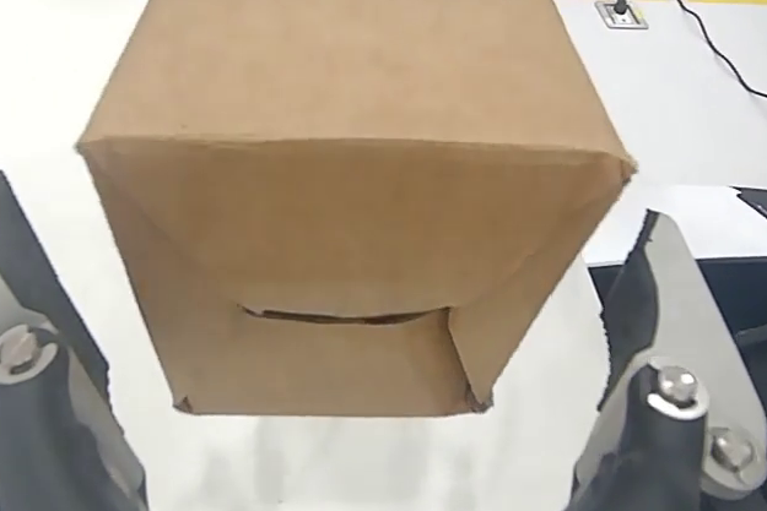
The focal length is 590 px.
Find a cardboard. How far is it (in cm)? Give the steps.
Position in the image: (354, 152)
Edge pixels: (87, 164), (632, 169)
Apparent span = sqrt((632 - 87)**2 + (169 - 164)**2) = 545 px
True span ~ 8.0 cm
Distance from the camera = focal length * true span / apparent span = 590 * 8.0 / 545 = 8.7 cm
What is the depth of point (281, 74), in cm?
9.1
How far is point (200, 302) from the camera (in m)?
0.111
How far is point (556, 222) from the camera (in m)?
0.095
